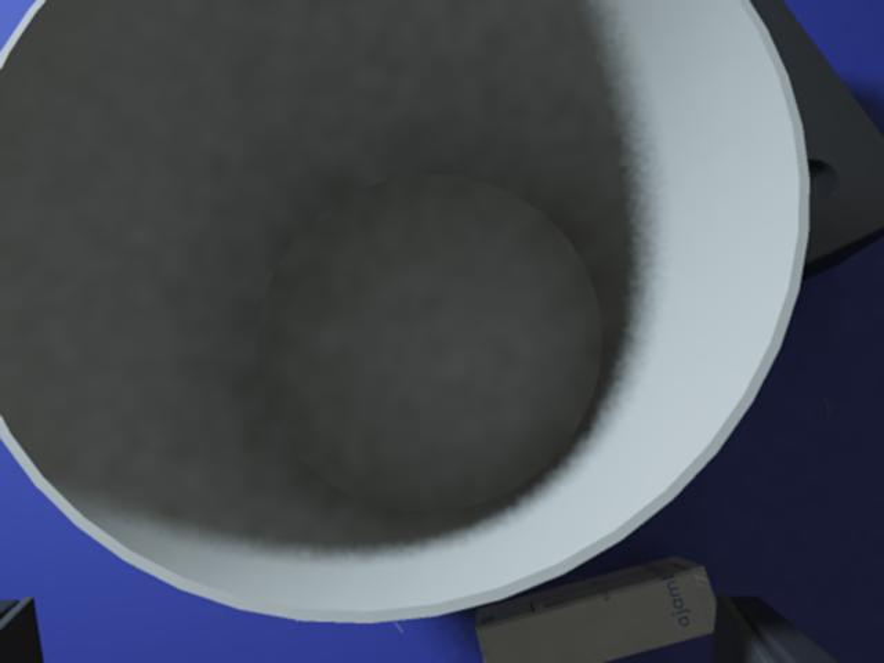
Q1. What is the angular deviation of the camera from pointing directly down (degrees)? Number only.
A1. 14

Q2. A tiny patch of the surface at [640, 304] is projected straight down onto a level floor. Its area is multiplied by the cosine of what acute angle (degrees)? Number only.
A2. 84

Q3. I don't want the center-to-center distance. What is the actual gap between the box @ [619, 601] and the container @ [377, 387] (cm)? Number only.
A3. 2.5

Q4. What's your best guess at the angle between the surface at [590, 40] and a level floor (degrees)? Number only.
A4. 87

